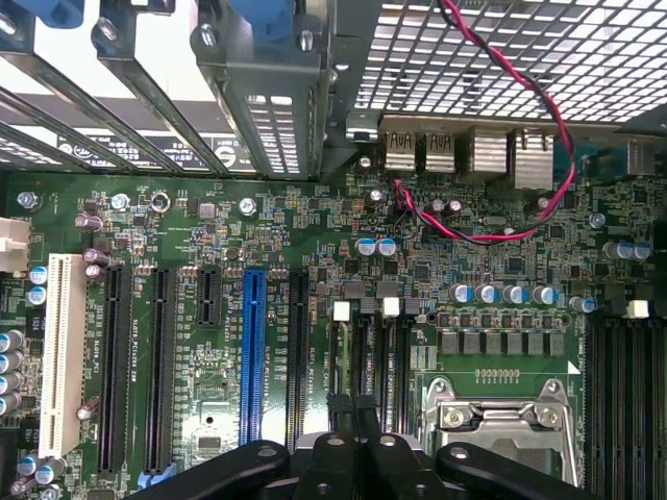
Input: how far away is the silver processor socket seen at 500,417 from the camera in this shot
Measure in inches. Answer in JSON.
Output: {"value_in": 7.5}
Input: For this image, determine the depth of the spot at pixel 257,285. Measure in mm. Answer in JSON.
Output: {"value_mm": 186}
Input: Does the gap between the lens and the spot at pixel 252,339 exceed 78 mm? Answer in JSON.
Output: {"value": true}
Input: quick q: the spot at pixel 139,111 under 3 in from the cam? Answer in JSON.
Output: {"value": false}
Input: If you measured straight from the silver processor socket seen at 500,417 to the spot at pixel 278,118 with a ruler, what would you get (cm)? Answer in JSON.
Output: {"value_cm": 16.6}
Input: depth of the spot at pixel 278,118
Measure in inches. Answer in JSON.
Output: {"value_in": 4.5}
